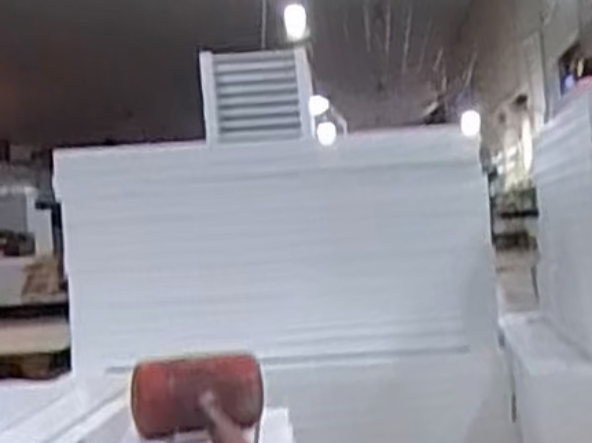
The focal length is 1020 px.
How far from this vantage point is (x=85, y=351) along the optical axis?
1315 millimetres

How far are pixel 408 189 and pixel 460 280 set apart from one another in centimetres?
13.8

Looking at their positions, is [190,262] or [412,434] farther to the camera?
[190,262]

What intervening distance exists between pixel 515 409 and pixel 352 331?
248 millimetres

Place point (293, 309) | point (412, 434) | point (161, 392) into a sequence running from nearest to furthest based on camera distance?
point (161, 392), point (412, 434), point (293, 309)

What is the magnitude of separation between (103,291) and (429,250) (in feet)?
1.385

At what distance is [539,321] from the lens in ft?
4.402

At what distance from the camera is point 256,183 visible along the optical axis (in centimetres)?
127.5

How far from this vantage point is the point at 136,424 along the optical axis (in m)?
0.865

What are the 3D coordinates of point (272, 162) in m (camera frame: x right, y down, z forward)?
(-0.029, -0.072, 1.252)

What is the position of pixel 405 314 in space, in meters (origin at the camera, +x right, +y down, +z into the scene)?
(0.141, 0.120, 1.302)

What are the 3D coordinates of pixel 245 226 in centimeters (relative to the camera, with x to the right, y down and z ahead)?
(-6.4, 0.7, 130.1)

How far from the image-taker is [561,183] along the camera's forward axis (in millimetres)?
1183

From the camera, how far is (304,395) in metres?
1.203

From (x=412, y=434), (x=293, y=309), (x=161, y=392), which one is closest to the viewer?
(x=161, y=392)

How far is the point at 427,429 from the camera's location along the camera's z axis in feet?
3.879

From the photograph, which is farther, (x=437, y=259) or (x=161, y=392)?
(x=437, y=259)

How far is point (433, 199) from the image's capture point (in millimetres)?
1259

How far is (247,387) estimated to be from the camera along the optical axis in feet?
2.831

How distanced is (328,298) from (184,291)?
0.615ft

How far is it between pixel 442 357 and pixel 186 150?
0.415 meters

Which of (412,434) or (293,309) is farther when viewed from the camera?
(293,309)

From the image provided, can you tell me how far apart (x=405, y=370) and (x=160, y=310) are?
1.116 ft
